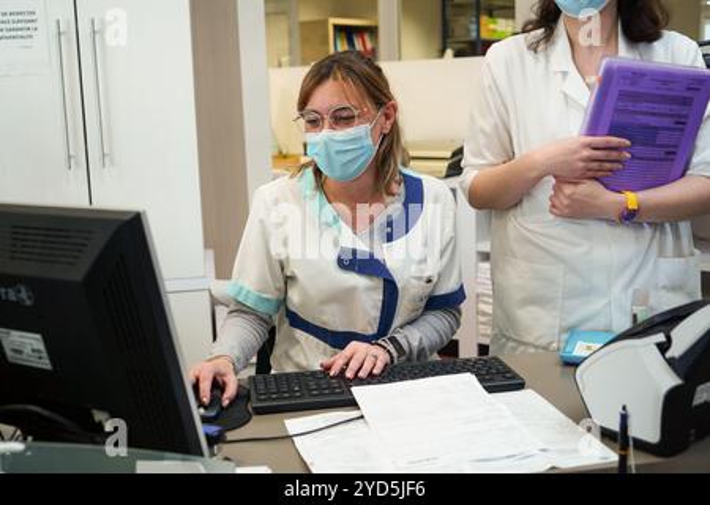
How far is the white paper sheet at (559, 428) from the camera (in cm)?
105.0
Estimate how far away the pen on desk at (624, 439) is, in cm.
91.7
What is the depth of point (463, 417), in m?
1.05
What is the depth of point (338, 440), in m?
1.02
